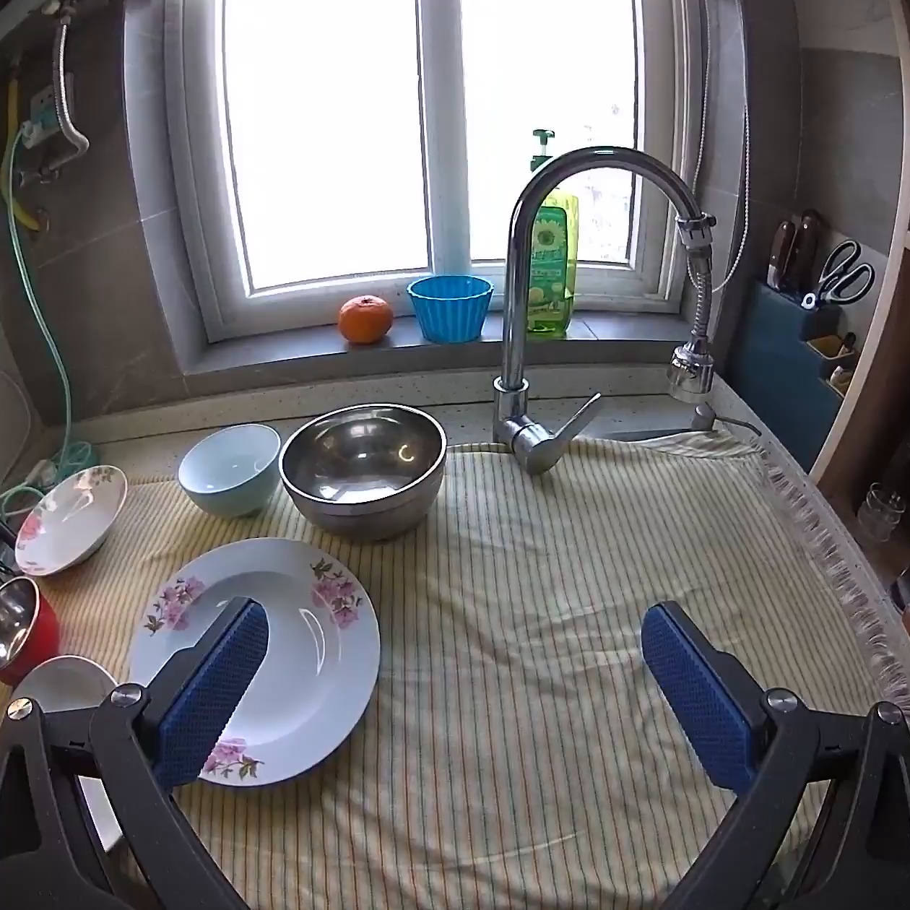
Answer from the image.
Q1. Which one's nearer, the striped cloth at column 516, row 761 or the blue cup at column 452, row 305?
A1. The striped cloth.

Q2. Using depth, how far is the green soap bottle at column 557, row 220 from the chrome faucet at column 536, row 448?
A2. Around 293 mm.

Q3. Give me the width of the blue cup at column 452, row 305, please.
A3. Around 92 mm.

